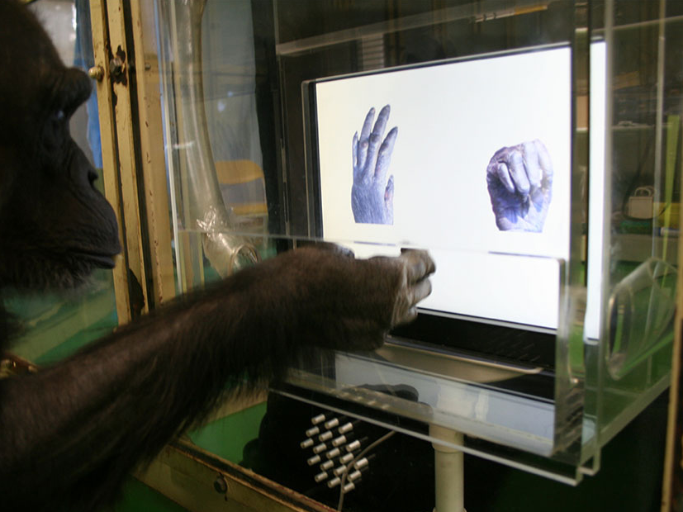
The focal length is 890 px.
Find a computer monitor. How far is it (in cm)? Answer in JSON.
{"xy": [456, 179], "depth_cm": 98.5}
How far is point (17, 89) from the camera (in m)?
0.86
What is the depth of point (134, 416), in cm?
80.4
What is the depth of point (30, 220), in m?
0.92
